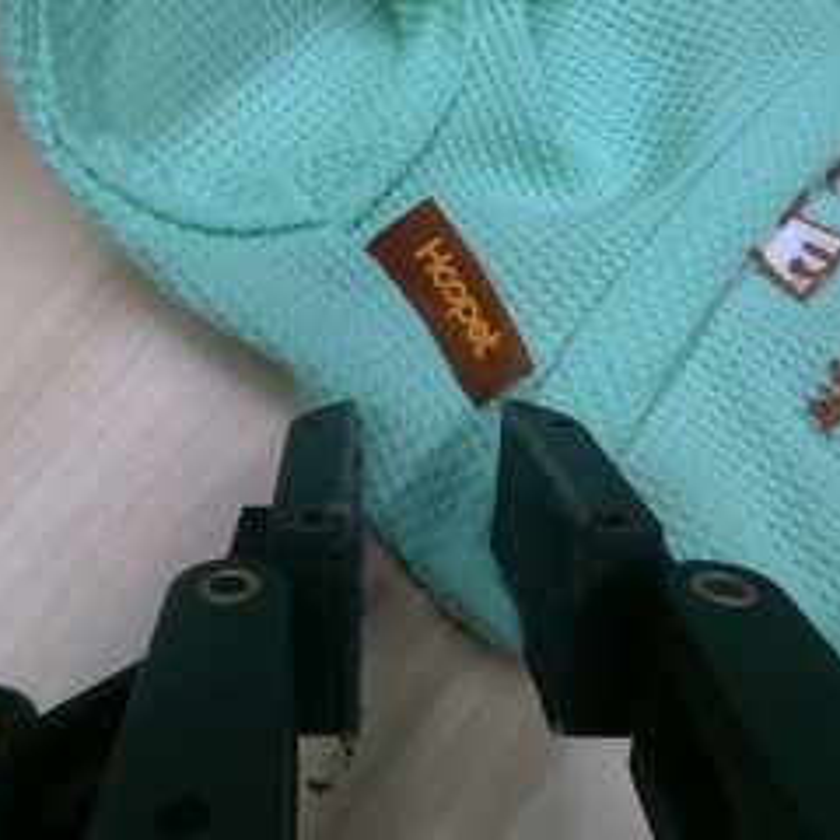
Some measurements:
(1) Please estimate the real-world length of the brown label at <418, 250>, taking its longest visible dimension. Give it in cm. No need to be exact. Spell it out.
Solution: three centimetres
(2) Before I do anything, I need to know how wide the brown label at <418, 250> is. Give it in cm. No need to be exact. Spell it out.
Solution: one centimetre
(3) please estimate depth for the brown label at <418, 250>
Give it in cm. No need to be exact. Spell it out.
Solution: ten centimetres
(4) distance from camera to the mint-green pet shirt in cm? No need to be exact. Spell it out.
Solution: eleven centimetres
